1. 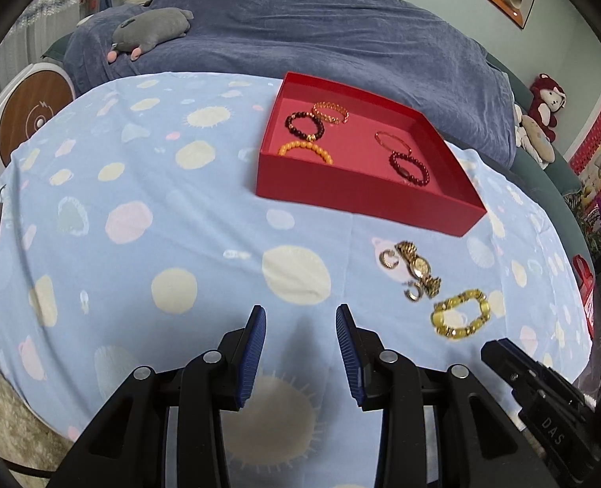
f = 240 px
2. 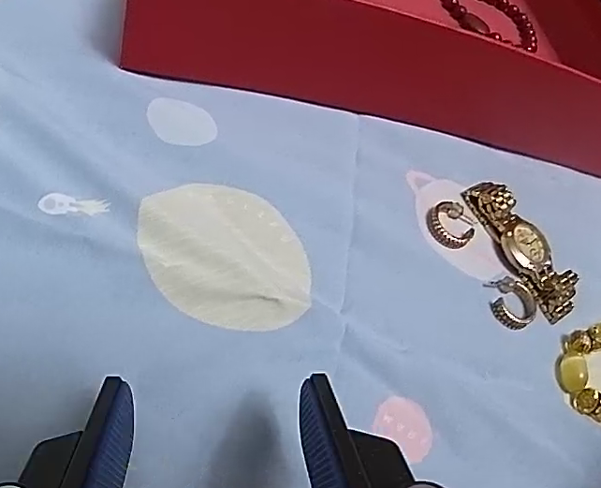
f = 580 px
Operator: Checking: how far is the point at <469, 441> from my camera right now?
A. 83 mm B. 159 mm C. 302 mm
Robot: B
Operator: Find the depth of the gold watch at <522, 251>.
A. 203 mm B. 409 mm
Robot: A
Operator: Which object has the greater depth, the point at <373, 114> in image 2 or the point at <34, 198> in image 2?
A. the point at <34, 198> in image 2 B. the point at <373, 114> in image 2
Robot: B
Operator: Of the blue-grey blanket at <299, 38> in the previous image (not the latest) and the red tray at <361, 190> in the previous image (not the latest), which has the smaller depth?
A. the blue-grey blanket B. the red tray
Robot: B
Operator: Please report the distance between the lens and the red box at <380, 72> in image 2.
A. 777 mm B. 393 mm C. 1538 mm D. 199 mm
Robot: D
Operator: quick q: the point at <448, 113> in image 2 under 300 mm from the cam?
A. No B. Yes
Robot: B
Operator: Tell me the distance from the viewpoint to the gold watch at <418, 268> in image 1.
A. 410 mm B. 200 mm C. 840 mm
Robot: B
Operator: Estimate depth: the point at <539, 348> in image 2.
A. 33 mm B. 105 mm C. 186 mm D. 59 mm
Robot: C
